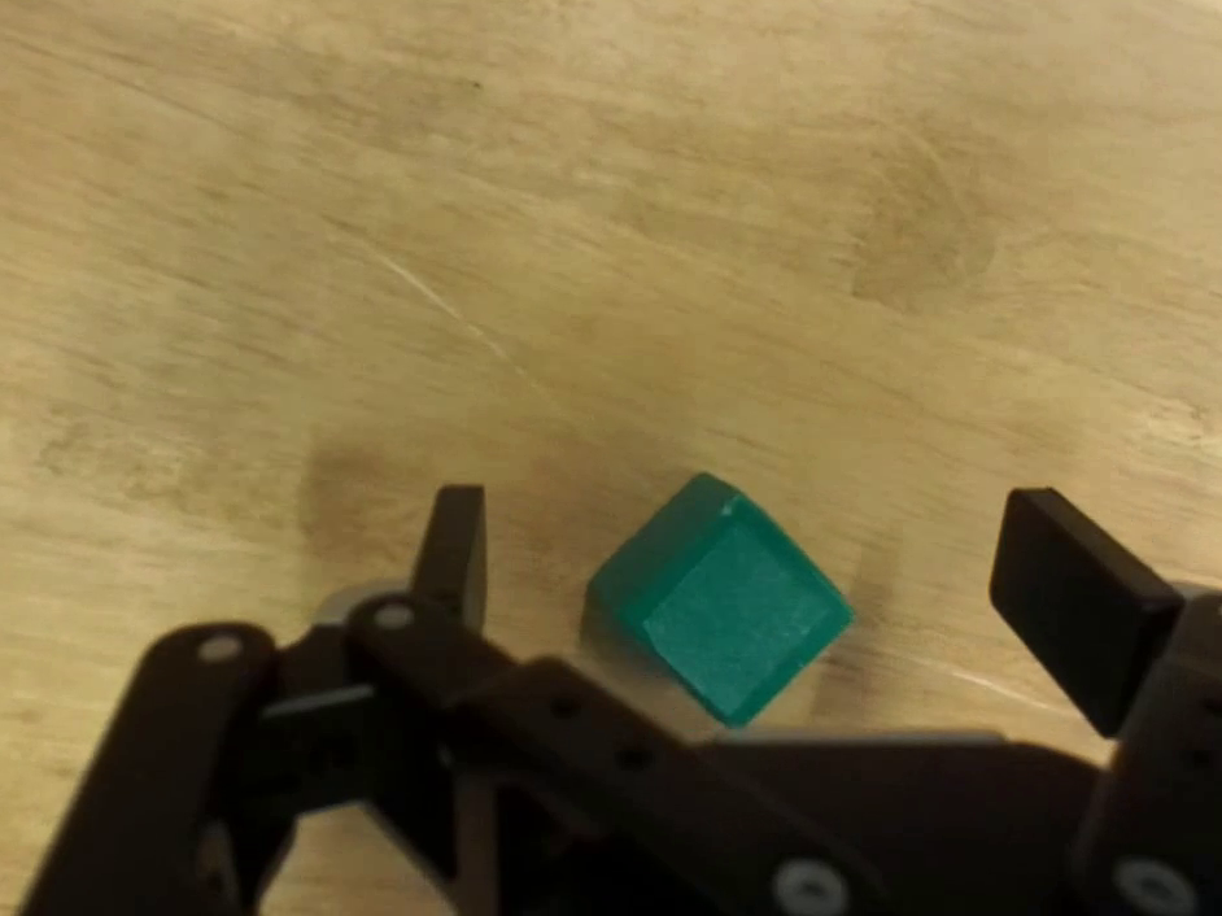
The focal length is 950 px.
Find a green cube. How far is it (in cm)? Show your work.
Location: (734, 606)
Opposite edges: (638, 529), (790, 681)
Size in the image = √((790 - 638)² + (681 - 529)²) = 215 px
Physical size ≈ 4.0 cm
Depth = focal length × physical size / size in the image = 950 × 4.0 / 215 = 17.7 cm
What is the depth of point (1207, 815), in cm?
7.5
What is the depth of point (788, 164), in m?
0.189
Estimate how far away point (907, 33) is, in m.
0.190
